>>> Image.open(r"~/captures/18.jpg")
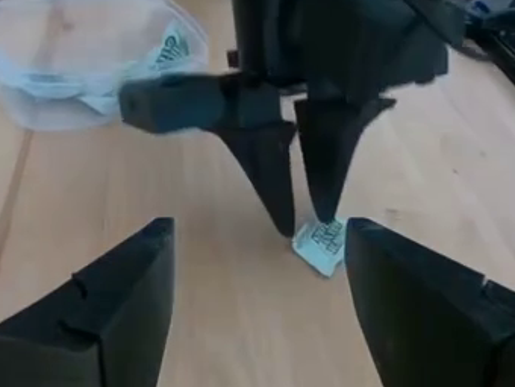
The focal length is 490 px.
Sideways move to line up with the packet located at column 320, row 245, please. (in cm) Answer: right 5.2 cm
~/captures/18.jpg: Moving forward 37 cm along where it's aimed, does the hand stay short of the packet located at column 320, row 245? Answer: no
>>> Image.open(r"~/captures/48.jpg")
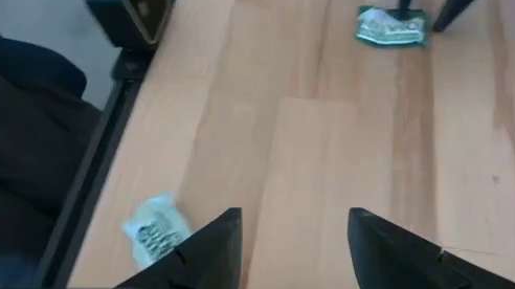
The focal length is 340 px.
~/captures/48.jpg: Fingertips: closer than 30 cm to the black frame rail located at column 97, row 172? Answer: yes
